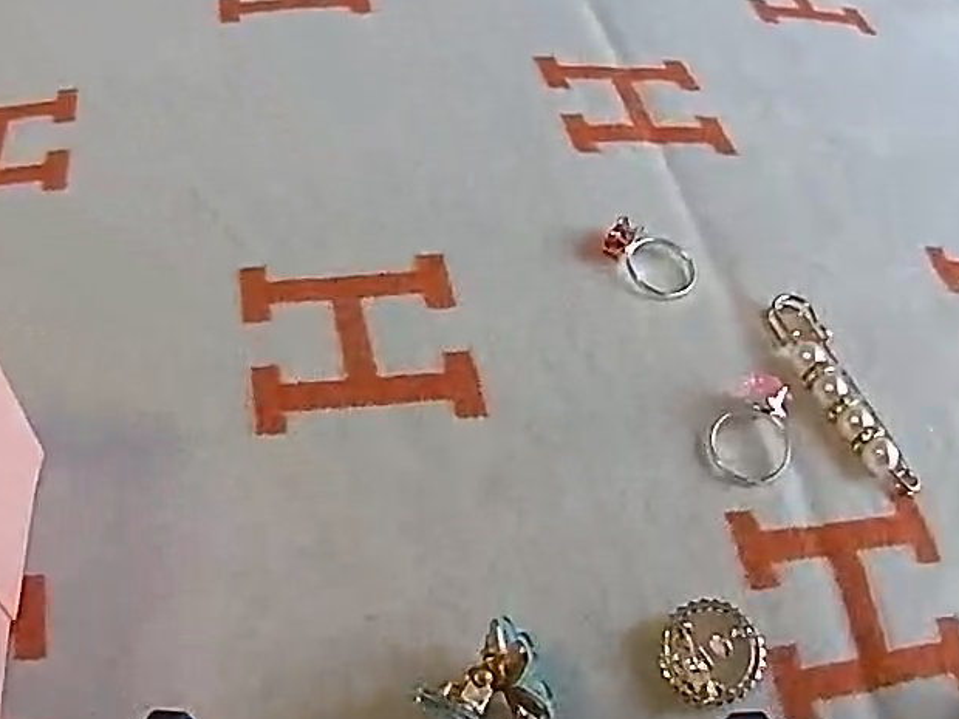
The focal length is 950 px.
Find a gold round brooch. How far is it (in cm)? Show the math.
Position in the image: (712, 657)
Opposite edges: (711, 599), (711, 707)
Size in the image = 707 - 599 = 108 px
Real size ≈ 1.9 cm
Depth = focal length · real size / size in the image = 950 · 1.9 / 108 = 16.7 cm
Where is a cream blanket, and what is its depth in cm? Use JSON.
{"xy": [297, 186], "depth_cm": 21.7}
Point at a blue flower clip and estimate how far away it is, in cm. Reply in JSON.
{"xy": [491, 691], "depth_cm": 15.3}
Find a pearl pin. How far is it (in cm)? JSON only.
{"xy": [846, 413], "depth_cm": 18.8}
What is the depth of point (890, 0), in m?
0.295
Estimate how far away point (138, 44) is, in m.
0.246
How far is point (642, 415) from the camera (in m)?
0.190
